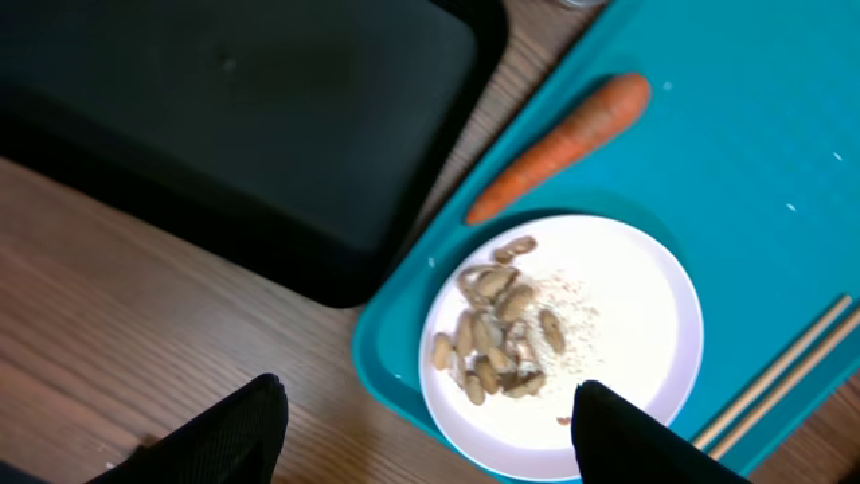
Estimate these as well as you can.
**Seen from the wrist camera, should the robot steer its gripper right or left to retreat from the carrot?
A: left
B: right**
A

**If the carrot were slid sideways to the nearer side edge of the photo, which edge would it reach, right or left?
A: left
B: right**
B

